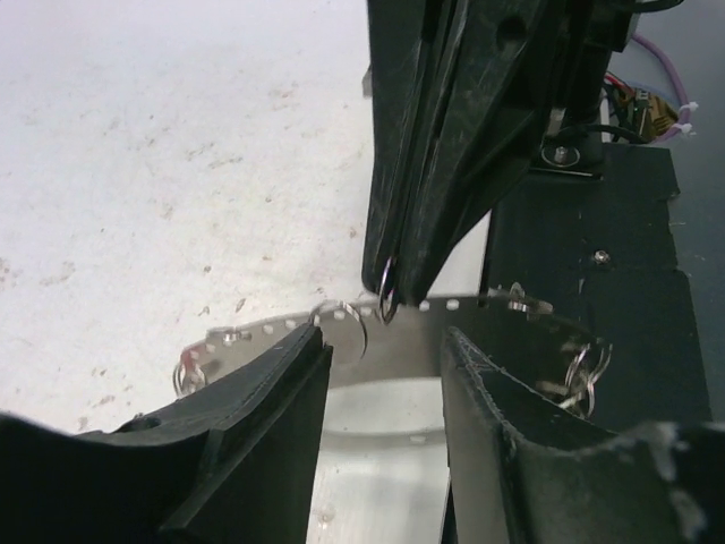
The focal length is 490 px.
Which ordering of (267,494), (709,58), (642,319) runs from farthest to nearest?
(709,58) > (642,319) > (267,494)

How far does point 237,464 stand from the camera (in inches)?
2.71

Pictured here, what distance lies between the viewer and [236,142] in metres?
0.457

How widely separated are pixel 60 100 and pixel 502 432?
0.608 metres

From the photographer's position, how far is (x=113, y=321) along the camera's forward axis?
0.342 meters

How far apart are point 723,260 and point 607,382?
137mm

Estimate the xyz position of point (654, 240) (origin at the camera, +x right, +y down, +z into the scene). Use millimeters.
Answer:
(208, -22, 334)

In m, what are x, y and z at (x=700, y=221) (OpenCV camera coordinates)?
(0.249, -0.037, 0.342)

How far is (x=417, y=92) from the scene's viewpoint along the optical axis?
0.452 feet

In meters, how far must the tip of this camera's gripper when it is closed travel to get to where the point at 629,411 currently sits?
0.192

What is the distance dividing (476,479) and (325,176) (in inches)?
14.37

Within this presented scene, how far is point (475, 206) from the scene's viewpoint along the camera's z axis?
0.170 metres

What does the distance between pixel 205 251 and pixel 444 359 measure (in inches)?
11.32

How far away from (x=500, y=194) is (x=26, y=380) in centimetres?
31.3

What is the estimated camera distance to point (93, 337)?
0.335 meters

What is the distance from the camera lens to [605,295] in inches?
12.24

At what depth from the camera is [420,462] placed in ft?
0.855

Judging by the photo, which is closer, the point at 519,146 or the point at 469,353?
the point at 469,353

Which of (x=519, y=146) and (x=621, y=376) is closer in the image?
(x=519, y=146)

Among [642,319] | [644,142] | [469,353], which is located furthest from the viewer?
[644,142]

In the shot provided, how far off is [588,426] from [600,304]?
0.264 metres

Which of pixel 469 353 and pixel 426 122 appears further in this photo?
pixel 426 122

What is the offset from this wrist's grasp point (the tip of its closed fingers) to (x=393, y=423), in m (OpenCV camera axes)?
(0.012, 0.067, 0.127)

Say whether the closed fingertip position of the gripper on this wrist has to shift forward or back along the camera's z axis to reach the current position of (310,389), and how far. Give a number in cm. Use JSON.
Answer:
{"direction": "back", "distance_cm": 3.1}

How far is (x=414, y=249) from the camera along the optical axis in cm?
14.2

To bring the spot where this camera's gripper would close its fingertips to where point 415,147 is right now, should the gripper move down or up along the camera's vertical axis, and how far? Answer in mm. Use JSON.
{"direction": "up", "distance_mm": 55}

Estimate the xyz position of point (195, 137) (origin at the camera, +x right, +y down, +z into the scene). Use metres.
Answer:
(-0.154, -0.124, 0.467)
